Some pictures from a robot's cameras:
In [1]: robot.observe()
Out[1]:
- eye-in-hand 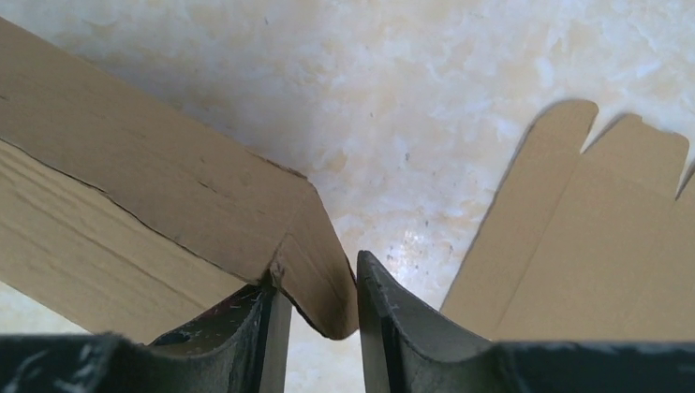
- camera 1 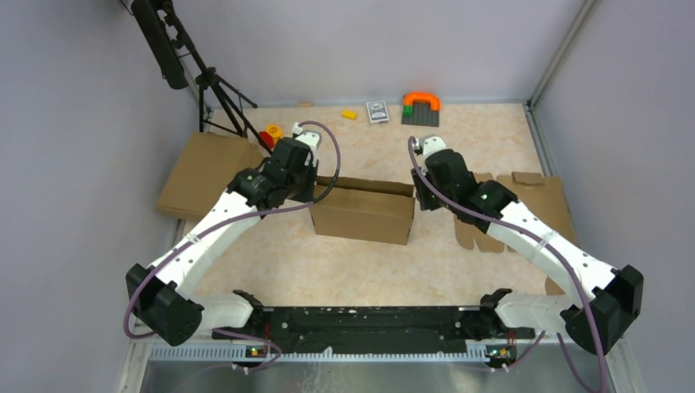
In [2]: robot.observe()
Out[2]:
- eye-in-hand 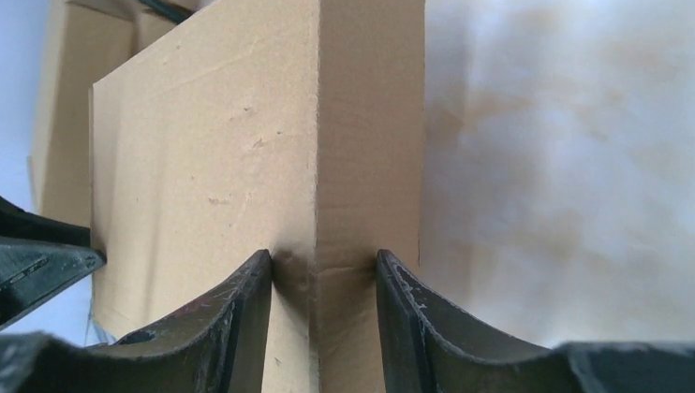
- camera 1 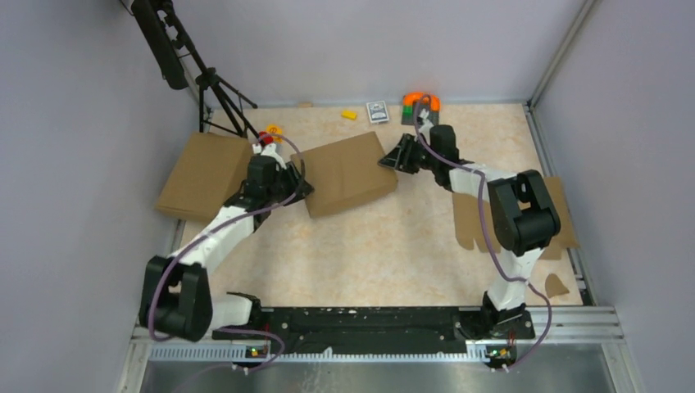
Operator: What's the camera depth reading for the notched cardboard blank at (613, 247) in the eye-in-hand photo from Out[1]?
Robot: Somewhere near 344 millimeters.
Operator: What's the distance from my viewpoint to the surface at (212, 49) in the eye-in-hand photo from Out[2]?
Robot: It's roughly 177 millimeters from the lens.
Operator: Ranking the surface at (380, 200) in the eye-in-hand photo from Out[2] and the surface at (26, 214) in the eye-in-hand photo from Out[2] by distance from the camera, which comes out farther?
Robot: The surface at (26, 214) in the eye-in-hand photo from Out[2] is further away.
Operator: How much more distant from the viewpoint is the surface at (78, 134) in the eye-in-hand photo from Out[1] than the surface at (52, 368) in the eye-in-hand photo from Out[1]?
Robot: I'd say 97 millimeters.
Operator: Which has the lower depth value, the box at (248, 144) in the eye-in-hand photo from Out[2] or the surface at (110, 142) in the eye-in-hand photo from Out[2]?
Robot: The box at (248, 144) in the eye-in-hand photo from Out[2] is closer to the camera.
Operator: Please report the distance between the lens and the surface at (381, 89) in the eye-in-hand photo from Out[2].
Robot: Its depth is about 149 millimeters.
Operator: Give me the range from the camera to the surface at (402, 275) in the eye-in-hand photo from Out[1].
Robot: Looks like 335 millimeters.
